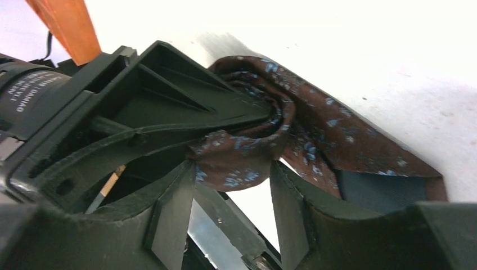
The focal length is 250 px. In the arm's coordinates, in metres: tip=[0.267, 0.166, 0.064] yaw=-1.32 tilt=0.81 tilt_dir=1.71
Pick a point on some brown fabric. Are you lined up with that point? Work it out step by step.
Brown fabric: pixel (242, 161)
Where the gripper would land if lowered vertically: (284, 125)
Error right in the image ≈ 0.008 m, ignoring height (the point only appears left of the landing spot because of the viewpoint)
Error up in the image ≈ 0.009 m, ignoring height (the point only appears below the landing spot because of the viewpoint)
Image right, in the arm's axes = (cos(yaw), sin(yaw)) = (cos(-1.32), sin(-1.32)) = (0.248, -0.969)
Image up, in the arm's axes = (-sin(yaw), cos(yaw)) = (0.969, 0.248)
Move = error right × image right + error up × image up = 0.008 × (0.248, -0.969) + 0.009 × (0.969, 0.248) = (0.011, -0.006) m
Target = tip + move = (0.267, 0.166) + (0.011, -0.006) = (0.278, 0.160) m
Length of the move = √(0.011² + (-0.006)²) = 0.013 m
Lined up (within 0.02 m)? 0.013 < 0.02, so yes
